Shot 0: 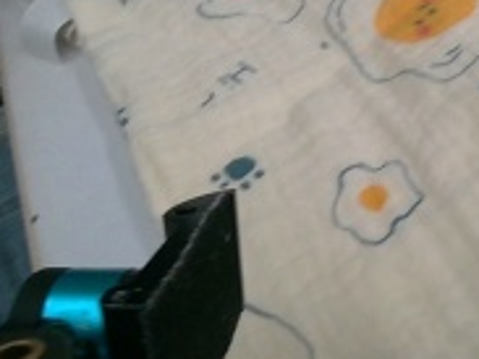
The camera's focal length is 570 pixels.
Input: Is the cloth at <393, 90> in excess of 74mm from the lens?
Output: Yes
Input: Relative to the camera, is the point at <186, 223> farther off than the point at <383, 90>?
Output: No
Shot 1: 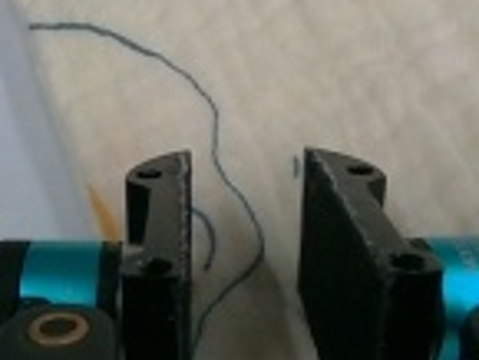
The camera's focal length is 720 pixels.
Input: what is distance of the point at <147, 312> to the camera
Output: 71mm
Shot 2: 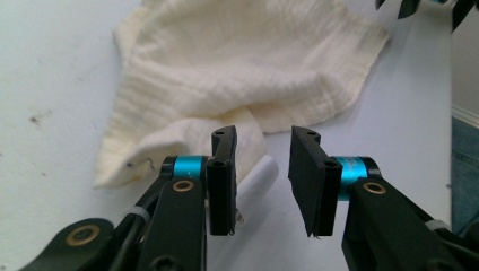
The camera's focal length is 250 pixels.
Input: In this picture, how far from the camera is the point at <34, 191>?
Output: 135mm
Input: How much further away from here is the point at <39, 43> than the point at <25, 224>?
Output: 74mm
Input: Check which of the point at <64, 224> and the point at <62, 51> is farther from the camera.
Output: The point at <62, 51>
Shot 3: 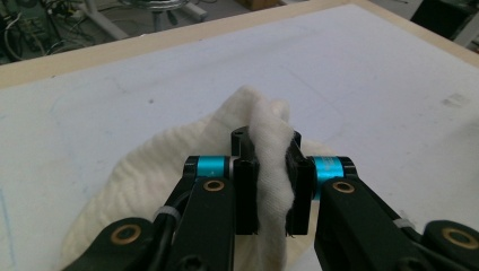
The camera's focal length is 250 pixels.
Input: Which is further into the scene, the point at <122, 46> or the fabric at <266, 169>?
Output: The point at <122, 46>
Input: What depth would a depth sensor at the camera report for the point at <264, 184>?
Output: 86mm
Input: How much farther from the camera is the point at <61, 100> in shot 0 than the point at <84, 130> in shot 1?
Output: 138mm
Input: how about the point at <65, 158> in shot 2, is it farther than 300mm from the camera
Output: No
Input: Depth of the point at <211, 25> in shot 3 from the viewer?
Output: 414mm
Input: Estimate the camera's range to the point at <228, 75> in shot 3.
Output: 331mm
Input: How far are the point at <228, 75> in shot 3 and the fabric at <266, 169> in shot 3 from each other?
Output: 262mm
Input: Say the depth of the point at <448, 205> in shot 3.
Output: 241mm
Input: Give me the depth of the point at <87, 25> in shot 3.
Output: 1436mm
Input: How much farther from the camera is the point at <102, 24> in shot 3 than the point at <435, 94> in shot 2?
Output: 1206mm
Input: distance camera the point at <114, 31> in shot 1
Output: 139mm
